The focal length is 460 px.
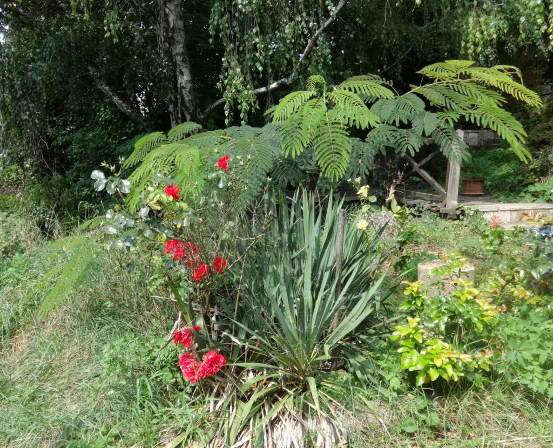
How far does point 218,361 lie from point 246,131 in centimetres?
161

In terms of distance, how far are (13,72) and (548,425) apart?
6549mm

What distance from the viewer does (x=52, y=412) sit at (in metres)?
2.65

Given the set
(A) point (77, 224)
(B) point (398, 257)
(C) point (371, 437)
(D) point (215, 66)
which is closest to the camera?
(C) point (371, 437)

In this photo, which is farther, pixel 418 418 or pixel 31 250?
pixel 31 250

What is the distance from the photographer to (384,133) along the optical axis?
296 centimetres

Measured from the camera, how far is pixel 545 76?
38.4 ft

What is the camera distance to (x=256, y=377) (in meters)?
2.27

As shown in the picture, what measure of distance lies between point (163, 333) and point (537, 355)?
2.12 meters

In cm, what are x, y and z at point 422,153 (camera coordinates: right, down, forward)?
(316, -153, 998)

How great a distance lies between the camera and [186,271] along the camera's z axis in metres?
2.46

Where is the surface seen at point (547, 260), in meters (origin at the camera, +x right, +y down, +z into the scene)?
(1.60, 0.22, 2.71)

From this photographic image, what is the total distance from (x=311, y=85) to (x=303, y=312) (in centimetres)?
208

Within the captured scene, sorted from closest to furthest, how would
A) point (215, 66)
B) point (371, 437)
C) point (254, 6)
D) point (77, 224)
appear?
point (371, 437), point (254, 6), point (77, 224), point (215, 66)

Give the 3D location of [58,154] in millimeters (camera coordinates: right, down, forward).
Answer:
(-3672, -1176, 7719)

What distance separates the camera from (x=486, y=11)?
5531 millimetres

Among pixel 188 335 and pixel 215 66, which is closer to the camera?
pixel 188 335

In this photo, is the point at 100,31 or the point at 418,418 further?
the point at 100,31

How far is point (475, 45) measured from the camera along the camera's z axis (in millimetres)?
7074

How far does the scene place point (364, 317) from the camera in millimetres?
2418

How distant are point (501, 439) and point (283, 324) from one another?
1155 millimetres

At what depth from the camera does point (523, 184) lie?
8.63m

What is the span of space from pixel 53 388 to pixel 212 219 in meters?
1.46
